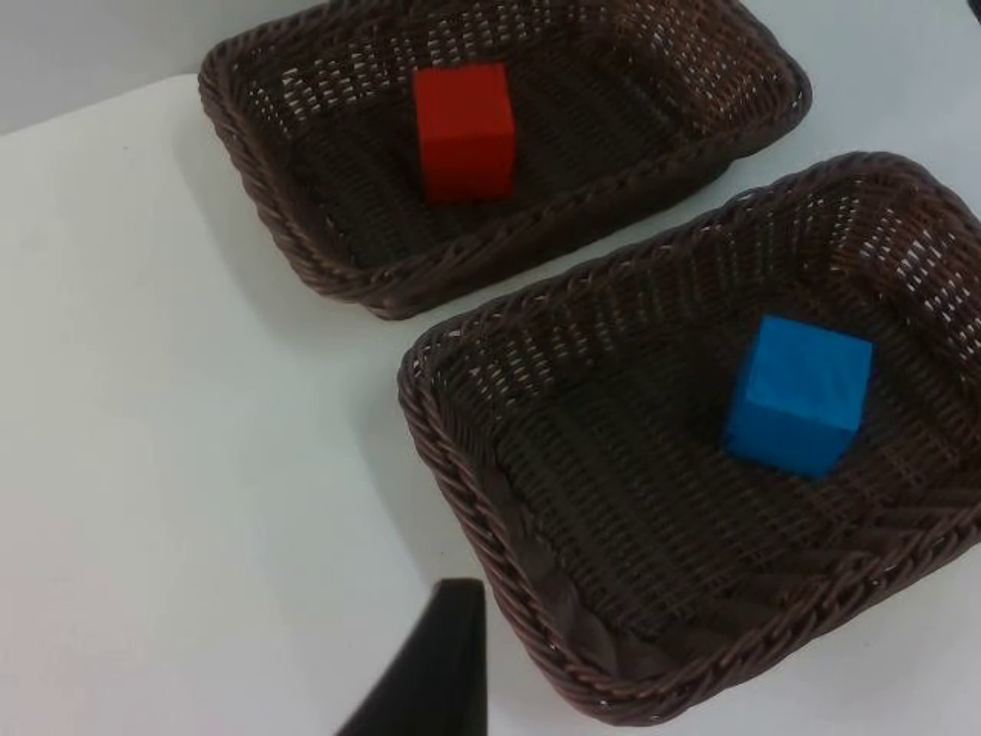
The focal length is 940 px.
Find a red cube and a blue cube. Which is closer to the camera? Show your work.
Red cube: pixel (465, 129), depth ≈ 48.3 cm
Blue cube: pixel (797, 396), depth ≈ 41.3 cm
Depths: 41.3 < 48.3
Answer: blue cube
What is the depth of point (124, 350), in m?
0.496
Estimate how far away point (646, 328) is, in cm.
47.7
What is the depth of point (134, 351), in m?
0.495
